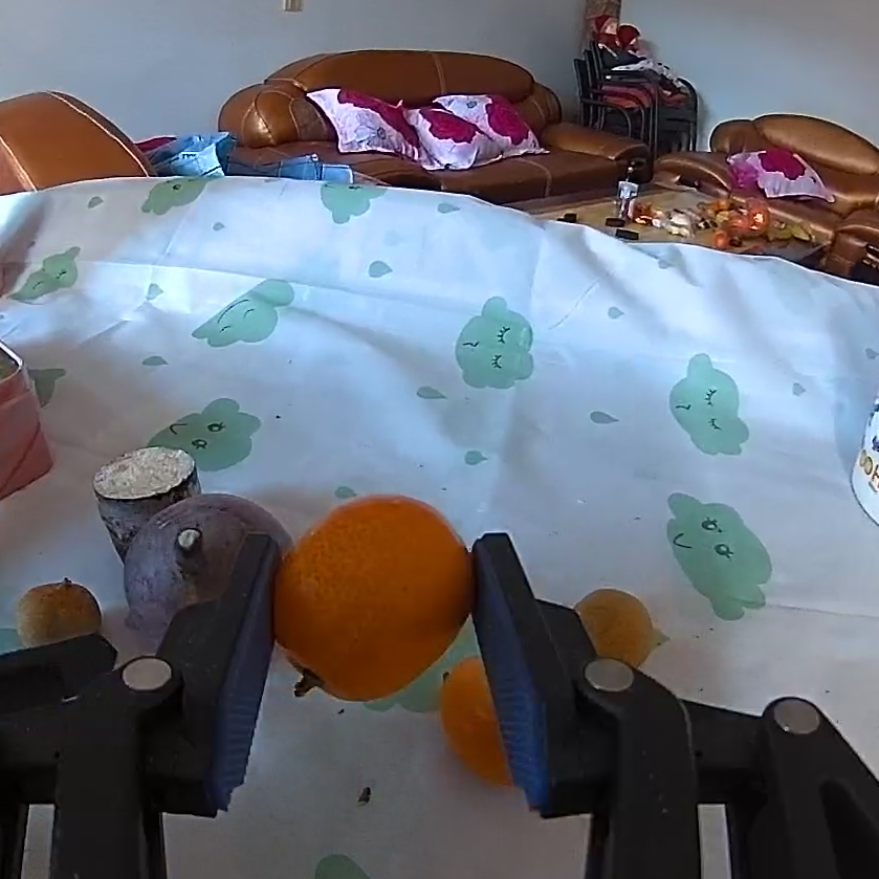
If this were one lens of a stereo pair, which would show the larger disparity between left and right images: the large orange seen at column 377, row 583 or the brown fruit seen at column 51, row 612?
The large orange
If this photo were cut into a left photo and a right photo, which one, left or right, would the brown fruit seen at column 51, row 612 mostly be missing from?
Right
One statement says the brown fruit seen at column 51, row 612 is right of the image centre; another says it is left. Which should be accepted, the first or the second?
The second
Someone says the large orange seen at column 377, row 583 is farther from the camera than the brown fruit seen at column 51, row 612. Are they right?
No
